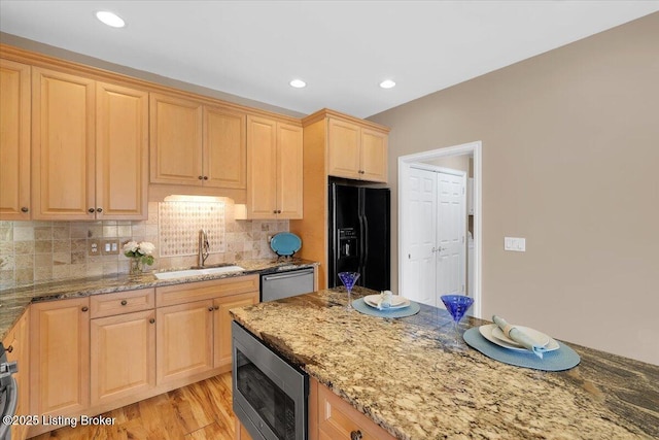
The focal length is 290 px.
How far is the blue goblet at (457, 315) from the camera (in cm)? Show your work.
Endpoints: (461, 294), (461, 338)
Actual span ≈ 17.1 cm
Span in pixels = 338 − 294 = 44 px
Depth = focal length × actual span ÷ span in pixels = 290 × 17.1 ÷ 44 = 112.7 cm
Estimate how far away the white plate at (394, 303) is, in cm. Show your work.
Endpoints: (363, 301), (410, 302)
Actual span ≈ 24.8 cm
Span in pixels = √((410 − 363)² + (302 − 301)²) = 47 px
Depth = focal length × actual span ÷ span in pixels = 290 × 24.8 ÷ 47 = 153.0 cm
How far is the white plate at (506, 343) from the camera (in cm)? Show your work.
Endpoints: (480, 334), (557, 341)
Actual span ≈ 28.6 cm
Span in pixels = √((557 − 480)² + (341 − 334)²) = 77 px
Depth = focal length × actual span ÷ span in pixels = 290 × 28.6 ÷ 77 = 107.7 cm
